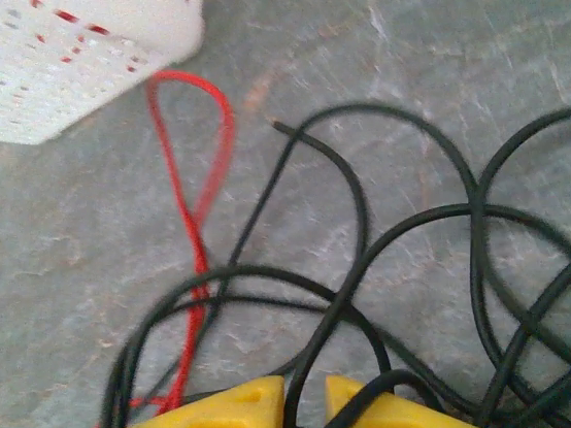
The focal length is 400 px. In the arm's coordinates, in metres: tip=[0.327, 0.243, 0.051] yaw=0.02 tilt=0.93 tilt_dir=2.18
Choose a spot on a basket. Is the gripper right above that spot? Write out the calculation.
Basket: at (52, 59)
Going straight down, the gripper lands at: (379, 387)
Error right in the picture ≈ -0.138 m
Error up in the picture ≈ 0.149 m
Picture right, in the arm's axes = (cos(yaw), sin(yaw)) = (cos(0.02), sin(0.02)) = (1.000, 0.020)
Picture up, in the arm's axes = (-sin(yaw), cos(yaw)) = (-0.020, 1.000)
Move = error right × picture right + error up × picture up = -0.138 × (1.000, 0.020) + 0.149 × (-0.020, 1.000) = (-0.141, 0.146) m
New position = tip + move = (0.327, 0.243) + (-0.141, 0.146) = (0.186, 0.389) m
Length of the move = √((-0.141)² + 0.146²) = 0.203 m
Lined up (within 0.02 m)? 0.203 ≥ 0.02, so no
